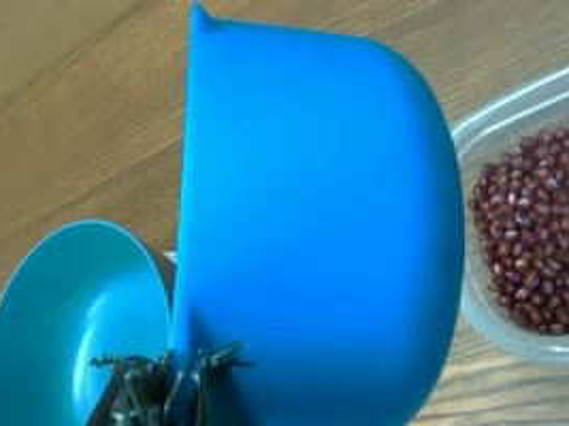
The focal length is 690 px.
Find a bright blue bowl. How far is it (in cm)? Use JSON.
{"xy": [318, 186], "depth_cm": 9.5}
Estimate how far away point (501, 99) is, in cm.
31.1
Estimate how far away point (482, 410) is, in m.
0.341
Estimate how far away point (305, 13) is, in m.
0.504
